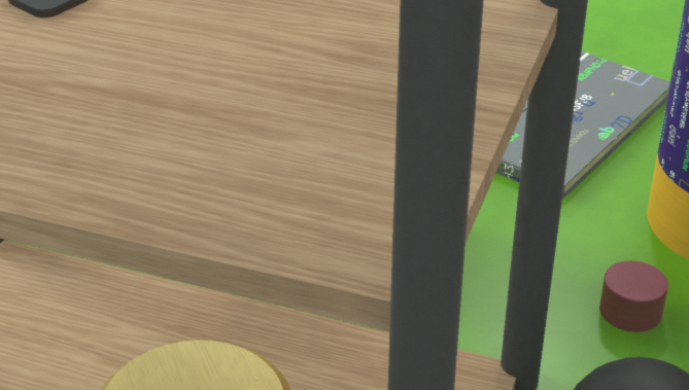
How long would a straight line from the spot at pixel (x=623, y=84) to the cylinder at (x=633, y=295) be? [mm] Just the number.
216
distance from the spot at pixel (x=400, y=214) to the spot at pixel (x=441, y=310)? [mm] Just the number.
30
Going by depth from the camera, is the spot at pixel (x=623, y=84) the nearer one relative to the spot at pixel (x=500, y=284)? (Y/N)
N
Guess how far the spot at pixel (x=433, y=281) is from the lens. [mm] Just the number.
314
Is the distance from the camera to the spot at pixel (x=416, y=388) greater than the distance to the cylinder at (x=633, y=295)? (Y/N)
N
What's the camera's distance to the spot at pixel (x=663, y=222)? [mm] Just the number.
671
